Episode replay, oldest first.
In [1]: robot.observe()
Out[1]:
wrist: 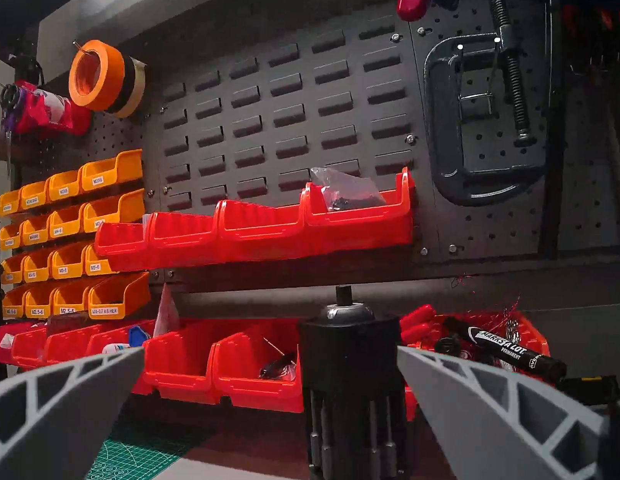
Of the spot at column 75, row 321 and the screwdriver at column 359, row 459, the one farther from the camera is the spot at column 75, row 321.
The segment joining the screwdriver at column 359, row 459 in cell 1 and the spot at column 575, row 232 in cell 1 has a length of 15.7 in.
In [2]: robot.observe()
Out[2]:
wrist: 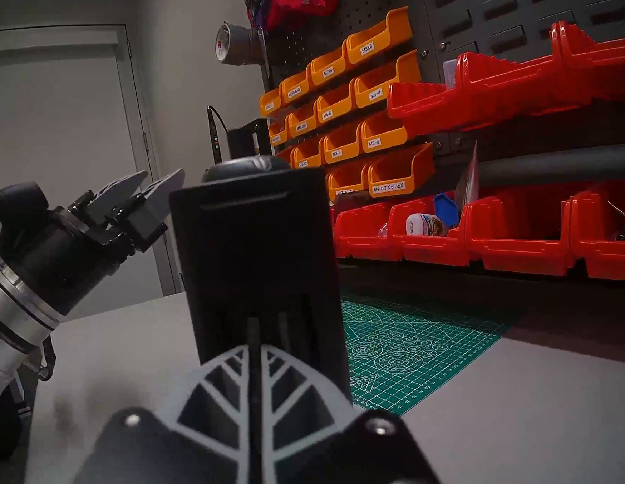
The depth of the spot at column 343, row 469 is 2.5 in.
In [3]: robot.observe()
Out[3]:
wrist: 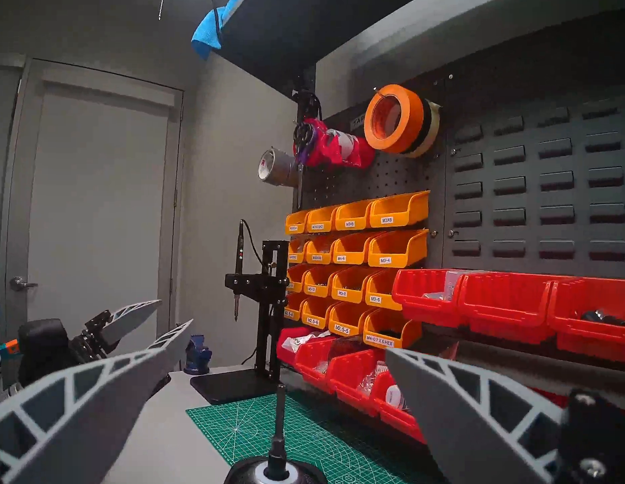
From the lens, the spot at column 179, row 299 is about 87.5 in away.
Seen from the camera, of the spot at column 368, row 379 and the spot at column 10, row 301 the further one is the spot at column 10, row 301.
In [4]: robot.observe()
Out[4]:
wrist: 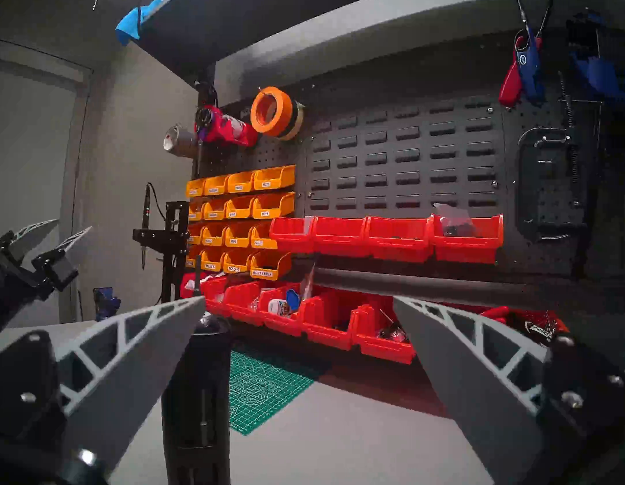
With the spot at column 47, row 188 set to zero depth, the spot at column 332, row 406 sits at -46.7 in.
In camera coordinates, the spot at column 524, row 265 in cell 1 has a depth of 18.0 in.
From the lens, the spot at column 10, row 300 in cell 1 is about 27.5 in away.
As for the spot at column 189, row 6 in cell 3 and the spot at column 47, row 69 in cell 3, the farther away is the spot at column 189, row 6 in cell 3.
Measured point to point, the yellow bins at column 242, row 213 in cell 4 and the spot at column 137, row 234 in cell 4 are 11.4 in apart.
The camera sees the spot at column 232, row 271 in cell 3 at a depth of 61.9 in.
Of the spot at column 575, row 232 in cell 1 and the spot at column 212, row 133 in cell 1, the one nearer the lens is the spot at column 575, row 232 in cell 1.
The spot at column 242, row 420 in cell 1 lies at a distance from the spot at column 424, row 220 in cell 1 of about 15.5 in.
